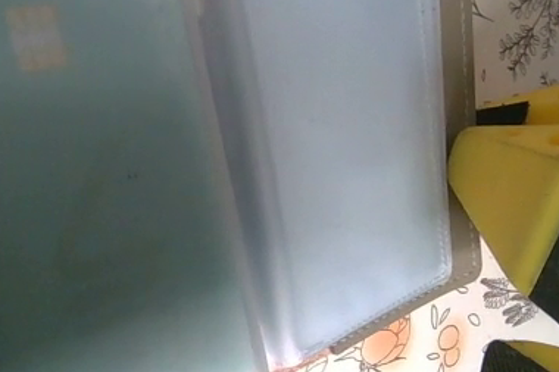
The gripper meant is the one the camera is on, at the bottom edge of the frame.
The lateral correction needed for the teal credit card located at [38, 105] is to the left.
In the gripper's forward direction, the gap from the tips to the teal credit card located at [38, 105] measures 2 centimeters.
